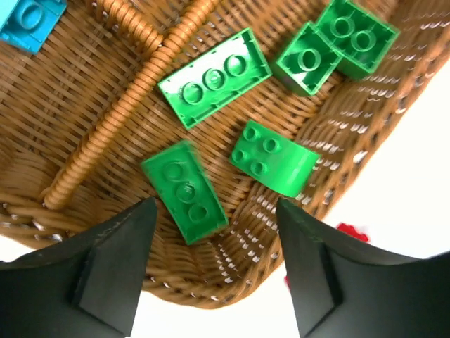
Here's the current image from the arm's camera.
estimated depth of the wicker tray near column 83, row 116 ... 16.2 centimetres
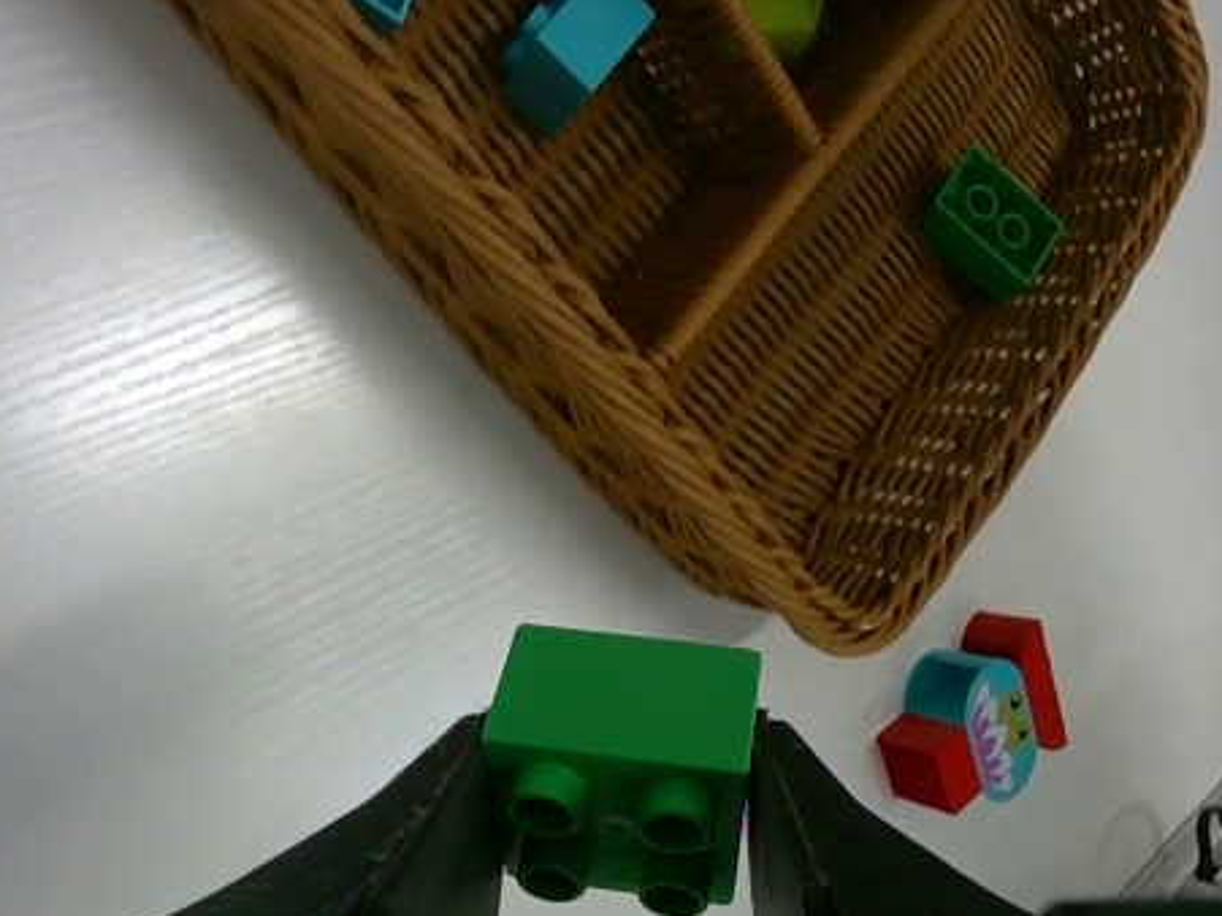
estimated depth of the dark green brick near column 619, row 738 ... 12.5 centimetres
